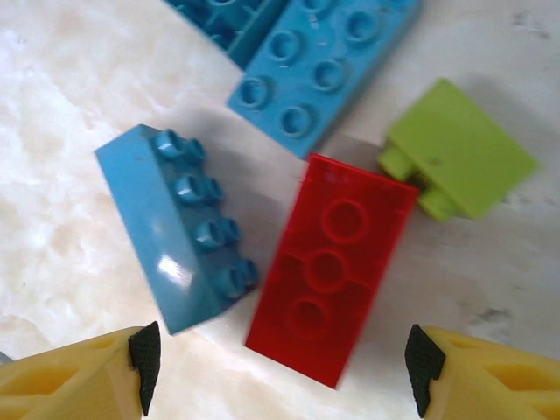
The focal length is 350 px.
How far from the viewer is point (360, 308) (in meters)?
0.101

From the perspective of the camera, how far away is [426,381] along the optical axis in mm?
82

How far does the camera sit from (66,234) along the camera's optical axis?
0.152 m

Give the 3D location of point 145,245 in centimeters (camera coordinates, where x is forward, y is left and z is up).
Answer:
(10.6, 4.2, -1.0)

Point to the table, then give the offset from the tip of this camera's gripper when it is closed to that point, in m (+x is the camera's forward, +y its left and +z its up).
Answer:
[52,105], offset (0.057, 0.101, 0.083)

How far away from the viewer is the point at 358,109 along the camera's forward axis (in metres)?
0.119

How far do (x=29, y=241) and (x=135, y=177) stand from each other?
0.090 m

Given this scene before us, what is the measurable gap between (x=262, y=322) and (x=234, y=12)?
98 mm

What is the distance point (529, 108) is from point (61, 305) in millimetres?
198

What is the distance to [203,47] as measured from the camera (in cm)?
13.2

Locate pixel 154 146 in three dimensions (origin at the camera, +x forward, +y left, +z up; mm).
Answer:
(106, 39, 21)

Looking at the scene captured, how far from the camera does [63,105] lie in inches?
5.88

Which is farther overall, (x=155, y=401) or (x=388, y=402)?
(x=155, y=401)

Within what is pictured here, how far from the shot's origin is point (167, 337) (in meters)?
0.141

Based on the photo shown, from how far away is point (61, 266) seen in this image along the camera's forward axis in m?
0.153

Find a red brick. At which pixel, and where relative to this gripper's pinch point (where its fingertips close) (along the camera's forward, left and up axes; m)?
[332, 263], offset (0.010, -0.015, 0.020)

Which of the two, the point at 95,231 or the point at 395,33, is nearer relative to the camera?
the point at 395,33

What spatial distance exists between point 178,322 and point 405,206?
76 millimetres

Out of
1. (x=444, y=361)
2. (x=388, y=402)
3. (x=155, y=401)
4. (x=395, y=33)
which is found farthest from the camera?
(x=155, y=401)
